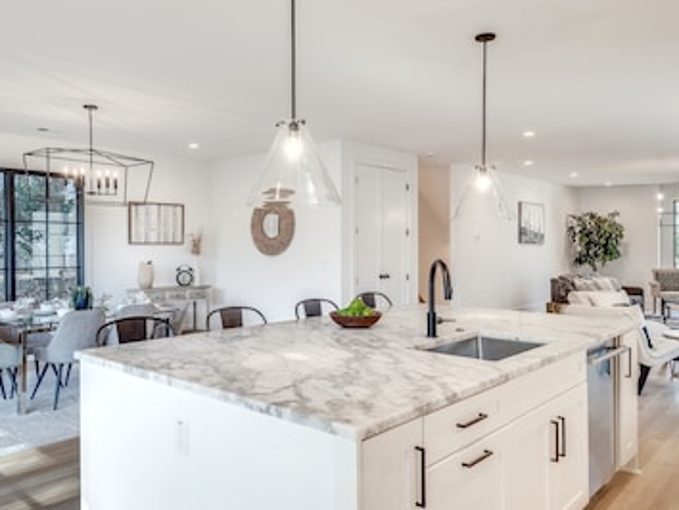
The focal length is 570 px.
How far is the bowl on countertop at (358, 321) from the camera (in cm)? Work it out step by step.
Endpoints: (330, 316), (379, 319)
True size ≈ 27.8 cm
Size in pixels = √((379 - 330)² + (319 - 316)²) = 49 px
Distance = focal length × true size / size in pixels = 570 × 27.8 / 49 = 323.4 cm
